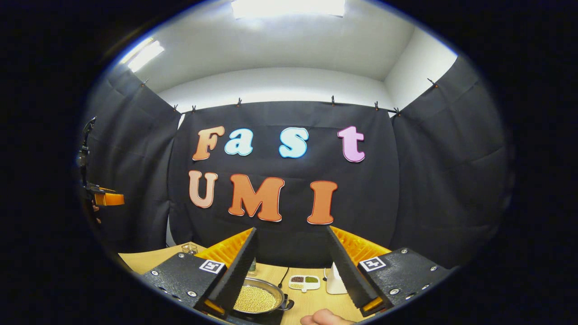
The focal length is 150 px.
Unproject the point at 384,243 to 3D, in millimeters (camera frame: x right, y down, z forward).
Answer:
(643, 603, 679)

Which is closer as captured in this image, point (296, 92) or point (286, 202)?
point (286, 202)

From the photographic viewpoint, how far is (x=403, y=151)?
30.07 inches

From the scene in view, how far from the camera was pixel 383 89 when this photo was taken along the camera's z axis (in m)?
1.861

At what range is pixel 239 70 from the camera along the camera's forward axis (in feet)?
6.853

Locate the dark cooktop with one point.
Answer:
(259,318)

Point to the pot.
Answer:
(257, 298)

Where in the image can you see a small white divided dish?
[304,282]

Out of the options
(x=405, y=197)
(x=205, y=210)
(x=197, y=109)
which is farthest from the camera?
(x=197, y=109)

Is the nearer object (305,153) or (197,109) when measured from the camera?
(305,153)

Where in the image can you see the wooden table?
(311,302)

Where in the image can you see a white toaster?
(334,279)

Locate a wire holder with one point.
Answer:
(189, 248)

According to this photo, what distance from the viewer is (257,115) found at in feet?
3.178

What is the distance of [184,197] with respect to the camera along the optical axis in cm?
85.9

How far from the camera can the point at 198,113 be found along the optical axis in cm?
103.6

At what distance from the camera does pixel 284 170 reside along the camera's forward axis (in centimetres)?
83.5

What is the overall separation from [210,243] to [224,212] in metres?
0.363

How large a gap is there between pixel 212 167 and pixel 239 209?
1.224 feet

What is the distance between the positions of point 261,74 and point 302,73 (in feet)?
2.319

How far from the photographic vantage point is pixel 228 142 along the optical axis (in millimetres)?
910

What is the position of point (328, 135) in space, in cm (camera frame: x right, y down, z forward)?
(23.9, -22.0, 87.5)

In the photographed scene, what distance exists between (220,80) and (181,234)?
274.6 cm
